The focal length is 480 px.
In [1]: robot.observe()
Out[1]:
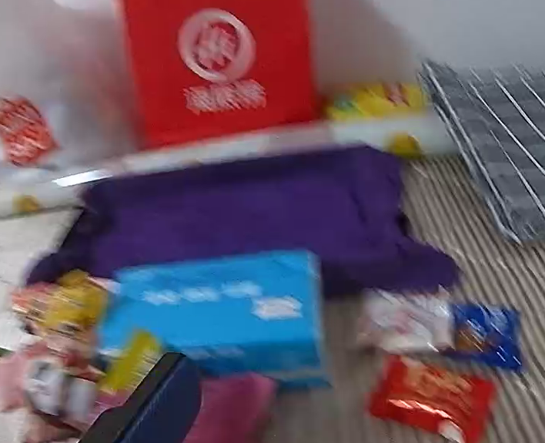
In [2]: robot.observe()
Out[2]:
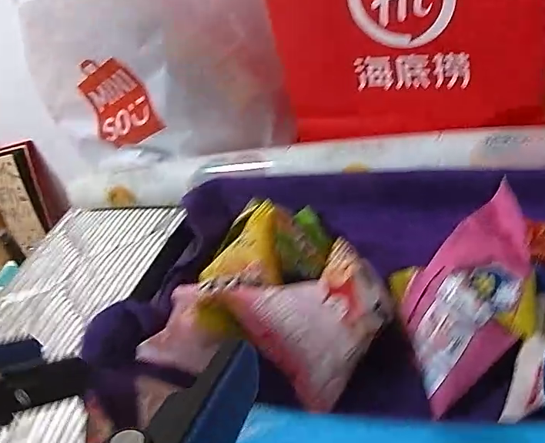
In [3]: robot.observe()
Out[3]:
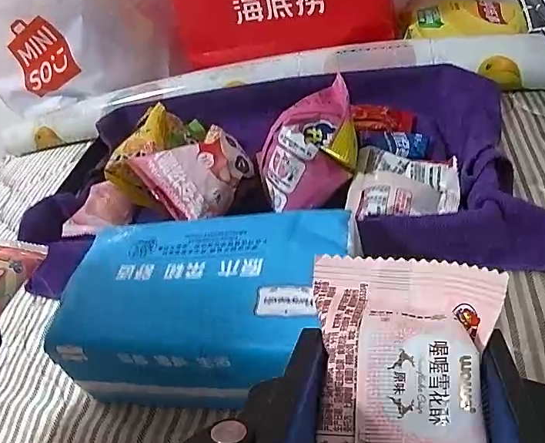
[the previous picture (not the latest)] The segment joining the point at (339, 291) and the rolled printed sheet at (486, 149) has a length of 7 inches.
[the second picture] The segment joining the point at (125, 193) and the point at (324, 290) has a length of 12 inches.
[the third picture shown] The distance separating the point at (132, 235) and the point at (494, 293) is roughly 8 inches.
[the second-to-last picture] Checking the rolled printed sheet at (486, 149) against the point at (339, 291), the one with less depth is the point at (339, 291).
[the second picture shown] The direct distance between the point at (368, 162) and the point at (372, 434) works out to 9 inches.
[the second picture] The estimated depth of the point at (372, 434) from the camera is 6 inches.
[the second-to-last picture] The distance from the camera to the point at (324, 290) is 9 inches.
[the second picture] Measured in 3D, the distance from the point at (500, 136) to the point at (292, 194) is 7 inches.
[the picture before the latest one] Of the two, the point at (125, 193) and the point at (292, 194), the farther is the point at (125, 193).
